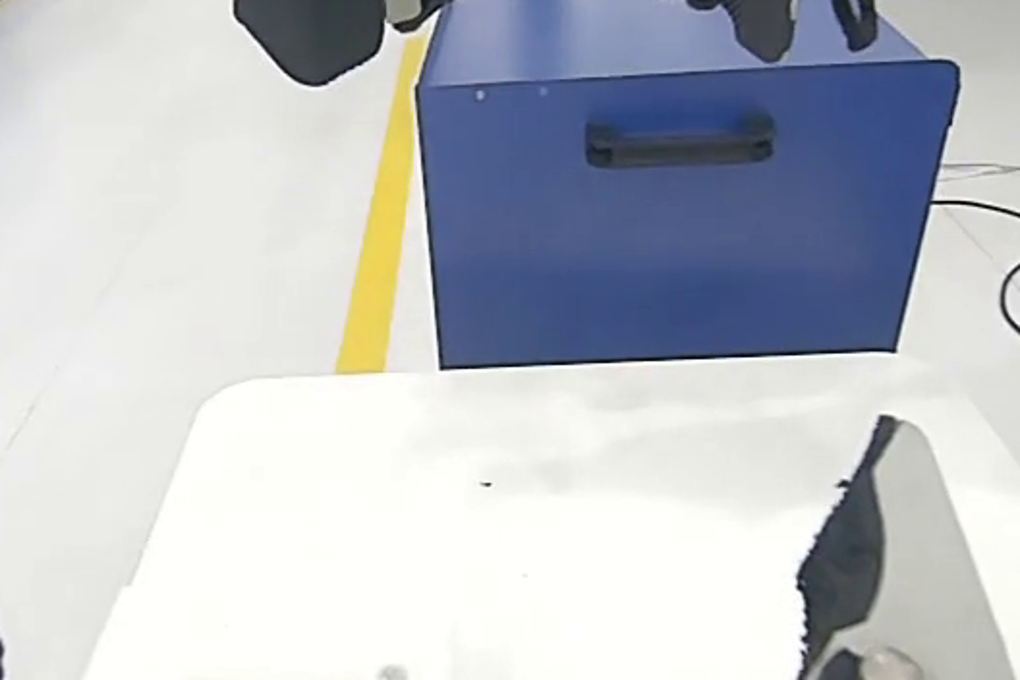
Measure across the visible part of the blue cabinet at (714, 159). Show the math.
True size ≈ 40.1 cm
Edges: (424, 171), (944, 150)
Size in pixels = √((944 - 424)² + (171 - 150)²) = 520 px
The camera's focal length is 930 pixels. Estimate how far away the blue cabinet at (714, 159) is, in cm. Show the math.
Depth = focal length × true size / size in pixels = 930 × 40.1 / 520 = 71.7 cm
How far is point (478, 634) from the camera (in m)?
0.549
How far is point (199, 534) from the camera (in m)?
0.644
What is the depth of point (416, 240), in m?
2.336
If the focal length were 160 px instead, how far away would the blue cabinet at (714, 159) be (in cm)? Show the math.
Depth = focal length × true size / size in pixels = 160 × 40.1 / 520 = 12.3 cm
